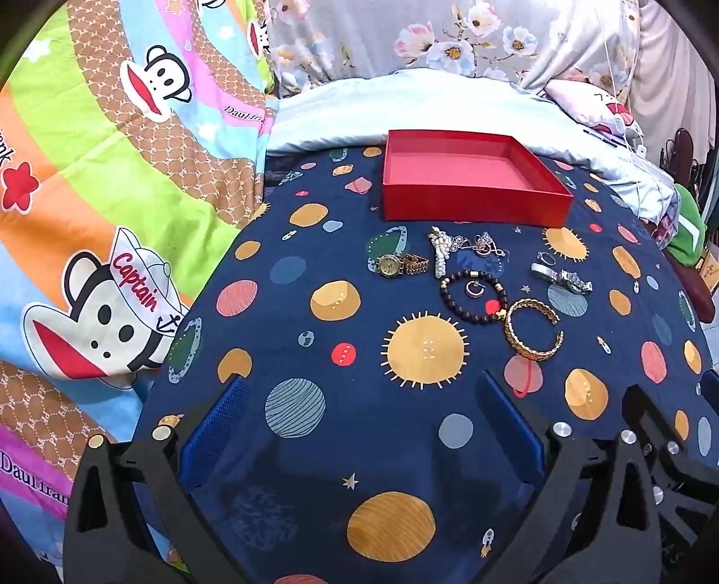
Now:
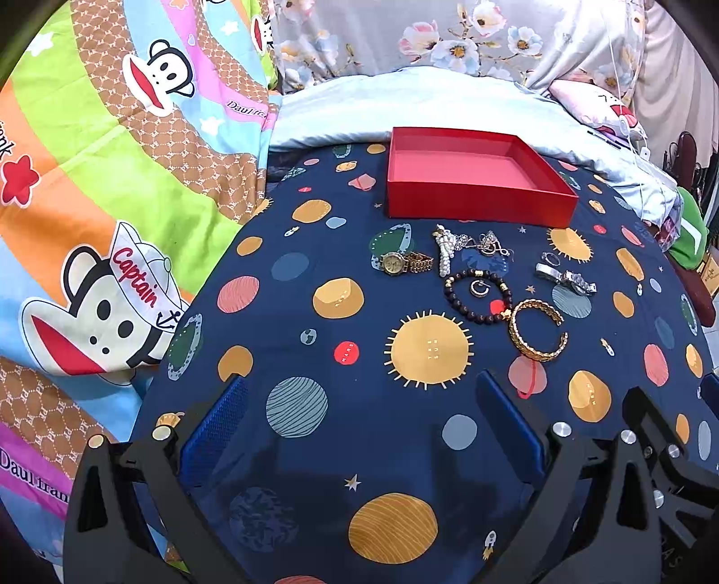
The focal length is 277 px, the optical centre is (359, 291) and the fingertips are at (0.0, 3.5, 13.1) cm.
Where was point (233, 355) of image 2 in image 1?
[232, 357]
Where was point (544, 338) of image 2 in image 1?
[540, 337]
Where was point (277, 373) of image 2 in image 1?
[276, 374]
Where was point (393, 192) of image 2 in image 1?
[389, 195]
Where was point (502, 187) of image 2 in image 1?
[497, 188]
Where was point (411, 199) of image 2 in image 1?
[407, 201]
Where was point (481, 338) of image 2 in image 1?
[476, 338]
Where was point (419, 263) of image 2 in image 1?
[415, 265]
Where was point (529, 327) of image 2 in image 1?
[524, 326]
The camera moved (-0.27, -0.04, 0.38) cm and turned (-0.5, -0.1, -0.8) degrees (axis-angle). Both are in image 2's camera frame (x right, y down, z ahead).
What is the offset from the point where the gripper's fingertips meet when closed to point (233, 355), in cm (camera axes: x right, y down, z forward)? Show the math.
Match in image 1: (232, 357)
Lens distortion: small
Without the rotation = (232, 357) rotated by (0.5, 0.1, 0.8) degrees = (232, 353)
Parallax in y = 353 - 355 = -2 px, too small to triangulate
Estimated depth ~ 21.9 cm
Right of the camera ~ -11.0 cm
Down from the camera ~ 5.6 cm
From the fingertips = (right, down, depth) - fingertips = (-11.0, 5.6, 21.9) - (0.0, 3.5, 13.1) = (-11.0, 2.1, 8.8) cm
Between the fingers? no
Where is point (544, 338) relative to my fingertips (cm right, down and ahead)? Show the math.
Match in image 1: (540, 337)
Lens distortion: too large to triangulate
Estimated depth ~ 19.6 cm
Right of the camera ~ 15.8 cm
Down from the camera ~ 4.0 cm
From the fingertips = (right, down, depth) - fingertips = (15.8, 4.0, 19.6) - (0.0, 3.5, 13.1) = (15.8, 0.5, 6.5) cm
Between the fingers? no
